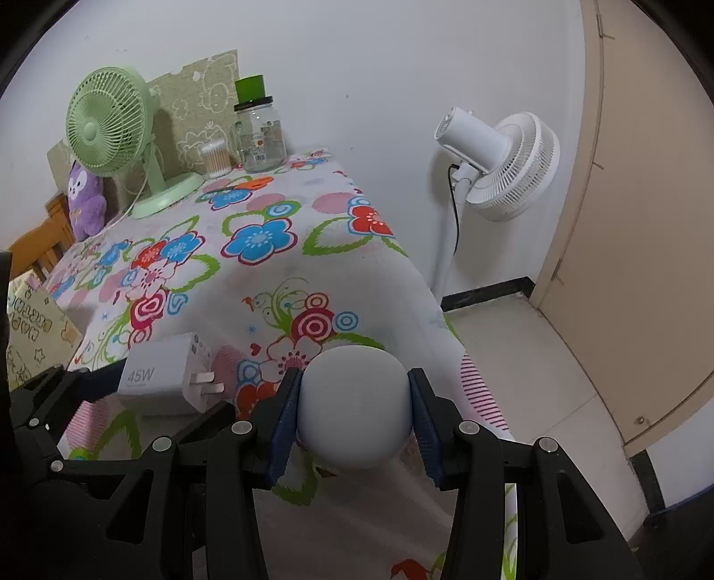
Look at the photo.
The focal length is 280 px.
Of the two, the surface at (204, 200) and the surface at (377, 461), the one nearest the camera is the surface at (377, 461).
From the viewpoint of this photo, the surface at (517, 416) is 77.6 cm away.
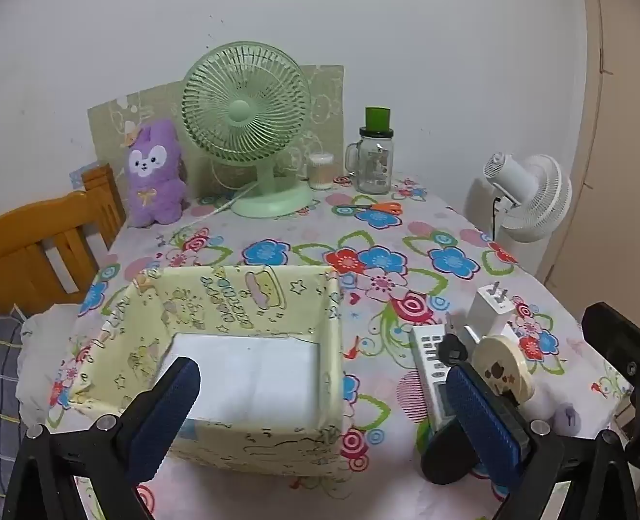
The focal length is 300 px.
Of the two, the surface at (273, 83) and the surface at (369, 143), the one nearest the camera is the surface at (273, 83).
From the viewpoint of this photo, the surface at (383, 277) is 39.5 cm away.
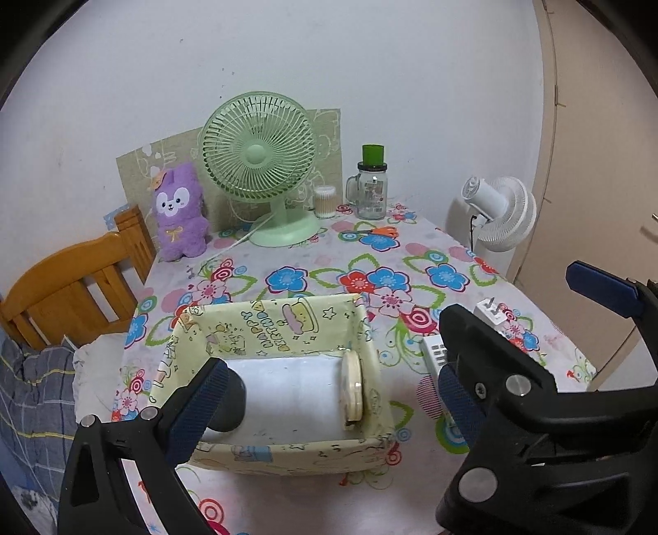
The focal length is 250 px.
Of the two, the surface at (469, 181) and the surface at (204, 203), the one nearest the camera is the surface at (204, 203).
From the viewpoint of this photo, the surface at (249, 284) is 43.2 cm away.
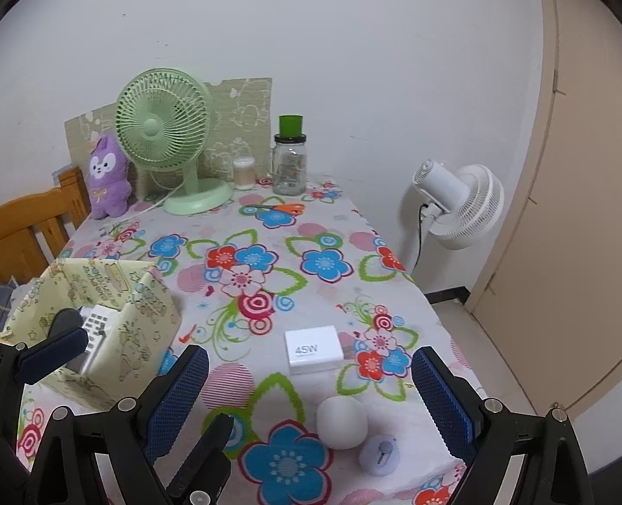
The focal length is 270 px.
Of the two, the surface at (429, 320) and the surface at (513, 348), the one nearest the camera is the surface at (429, 320).
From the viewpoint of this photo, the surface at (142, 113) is 36.2 cm away.
